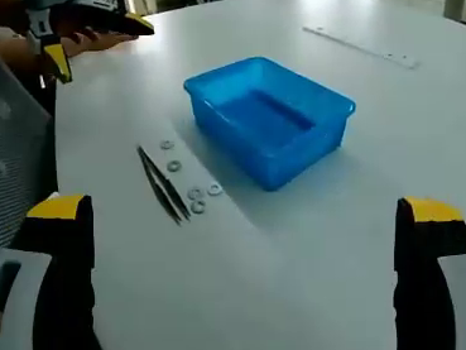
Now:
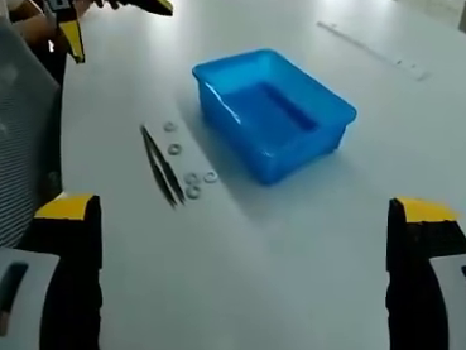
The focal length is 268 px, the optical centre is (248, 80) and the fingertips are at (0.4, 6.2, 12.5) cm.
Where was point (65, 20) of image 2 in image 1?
[49, 44]
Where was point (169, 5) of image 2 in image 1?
[150, 24]
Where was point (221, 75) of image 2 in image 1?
[213, 86]
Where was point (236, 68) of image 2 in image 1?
[228, 79]
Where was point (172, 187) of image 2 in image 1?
[174, 204]
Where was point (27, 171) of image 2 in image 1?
[23, 202]
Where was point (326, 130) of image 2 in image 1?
[326, 127]
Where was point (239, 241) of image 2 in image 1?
[249, 251]
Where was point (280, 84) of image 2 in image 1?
[274, 89]
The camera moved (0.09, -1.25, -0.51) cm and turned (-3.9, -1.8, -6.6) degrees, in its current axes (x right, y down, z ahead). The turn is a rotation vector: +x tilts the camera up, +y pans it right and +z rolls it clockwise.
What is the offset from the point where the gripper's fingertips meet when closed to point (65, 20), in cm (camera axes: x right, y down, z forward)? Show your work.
Match in image 1: (49, 44)
Lens distortion: large, but it mostly cancels out here
Corrected for the turn = (49, 44) rotated by (3.9, 1.8, 6.6) degrees = (65, 4)
Disparity in y = 4 − 20 = -16 px
Pixels from centre = 4 − 80 = -76 px
Depth = (focal length × move down − pixels from centre × move ahead) ÷ disparity = (268 × (-1.25) − (-76) × (-0.51)) ÷ (-16) = (-335 − 38.76) ÷ (-16) = -373.76 ÷ (-16) = 23.4 cm
Right of the camera ≈ -19.7 cm
Down from the camera ≈ -6.5 cm
Offset = (right, down, depth) − fingertips = (-19.7, -6.5, 23.4) − (0.4, 6.2, 12.5) = (-20.1, -12.7, 10.9) cm
Between the fingers? no
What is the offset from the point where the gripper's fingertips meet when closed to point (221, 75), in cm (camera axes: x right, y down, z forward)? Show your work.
Match in image 1: (213, 86)
Lens distortion: too large to triangulate
Estimated depth ≈ 34.7 cm
Right of the camera = (x − centre x) × depth ÷ focal length = (221 − 248) × 34.7 ÷ 268 = -3.5 cm
Down from the camera = (y − centre y) × depth ÷ focal length = (75 − 80) × 34.7 ÷ 268 = -0.6 cm
Offset = (right, down, depth) − fingertips = (-3.5, -0.6, 34.7) − (0.4, 6.2, 12.5) = (-3.9, -6.8, 22.2) cm
Between the fingers? no
